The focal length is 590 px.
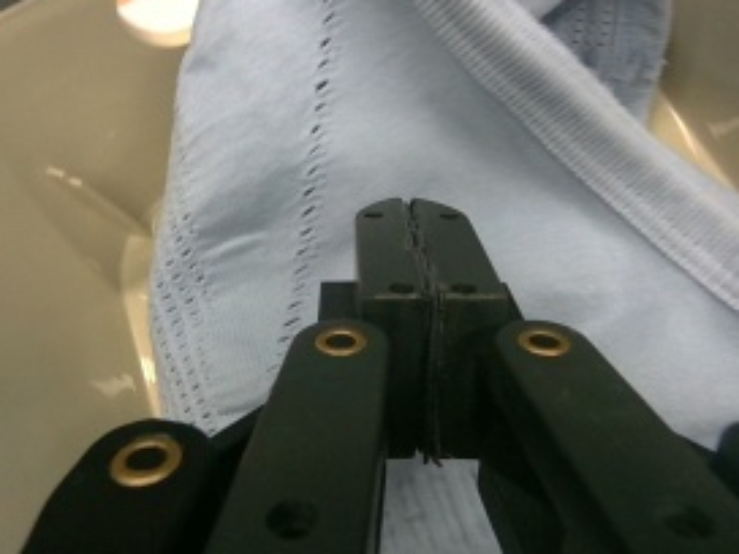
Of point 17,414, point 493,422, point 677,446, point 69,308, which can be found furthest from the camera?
point 69,308

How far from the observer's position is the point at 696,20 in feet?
0.491

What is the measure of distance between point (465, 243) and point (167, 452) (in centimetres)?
5.5

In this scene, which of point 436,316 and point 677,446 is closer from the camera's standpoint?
point 677,446

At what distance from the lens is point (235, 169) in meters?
0.116

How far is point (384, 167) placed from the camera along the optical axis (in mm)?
124

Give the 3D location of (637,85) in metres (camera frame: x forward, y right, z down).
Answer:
(0.167, 0.076, -0.054)

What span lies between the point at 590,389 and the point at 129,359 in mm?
142

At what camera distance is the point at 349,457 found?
5.8 cm

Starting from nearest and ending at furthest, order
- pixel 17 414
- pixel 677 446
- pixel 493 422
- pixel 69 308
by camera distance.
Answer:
pixel 677 446, pixel 493 422, pixel 17 414, pixel 69 308

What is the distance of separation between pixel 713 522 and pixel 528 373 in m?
0.024

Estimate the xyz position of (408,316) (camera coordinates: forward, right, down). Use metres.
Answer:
(0.084, 0.006, 0.006)

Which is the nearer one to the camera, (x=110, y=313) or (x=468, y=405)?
(x=468, y=405)

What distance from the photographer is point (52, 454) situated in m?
0.123

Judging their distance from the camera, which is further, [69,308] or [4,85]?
[69,308]

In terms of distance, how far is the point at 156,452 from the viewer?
63 mm

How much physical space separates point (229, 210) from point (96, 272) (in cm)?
7.9

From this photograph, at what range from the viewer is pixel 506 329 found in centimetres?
7.9

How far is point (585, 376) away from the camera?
0.069m

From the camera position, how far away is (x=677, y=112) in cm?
16.9

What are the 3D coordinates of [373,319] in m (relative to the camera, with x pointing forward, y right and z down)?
(0.084, 0.001, 0.006)

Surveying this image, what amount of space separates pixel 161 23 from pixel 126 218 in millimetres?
62
